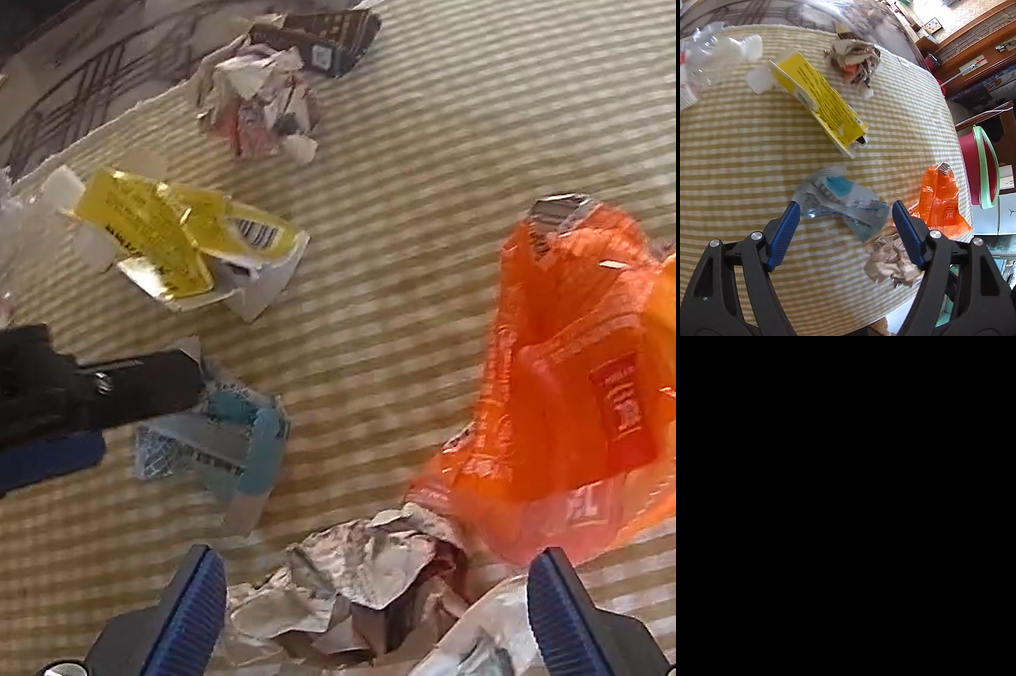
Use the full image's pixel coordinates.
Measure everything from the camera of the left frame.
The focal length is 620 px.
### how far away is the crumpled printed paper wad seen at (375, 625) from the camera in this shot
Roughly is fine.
It's 15 cm away.

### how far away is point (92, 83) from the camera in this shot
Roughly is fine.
It's 48 cm away.

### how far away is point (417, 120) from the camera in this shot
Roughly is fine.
It's 29 cm away.

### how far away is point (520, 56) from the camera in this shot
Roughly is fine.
It's 28 cm away.

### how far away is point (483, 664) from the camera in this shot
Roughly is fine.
It's 13 cm away.

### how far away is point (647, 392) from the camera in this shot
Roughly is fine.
It's 14 cm away.

